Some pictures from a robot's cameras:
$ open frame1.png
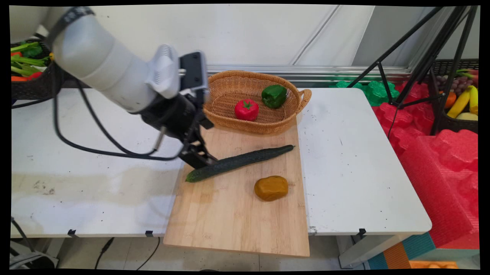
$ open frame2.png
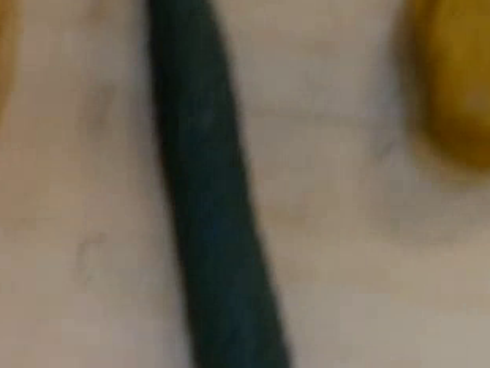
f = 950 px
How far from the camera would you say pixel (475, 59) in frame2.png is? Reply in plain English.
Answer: Depth: 0.356 m.
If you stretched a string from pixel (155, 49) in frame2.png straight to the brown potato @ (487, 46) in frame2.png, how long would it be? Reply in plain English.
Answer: approx 0.139 m
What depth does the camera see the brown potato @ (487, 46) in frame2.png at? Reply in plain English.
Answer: Close to 0.357 m.
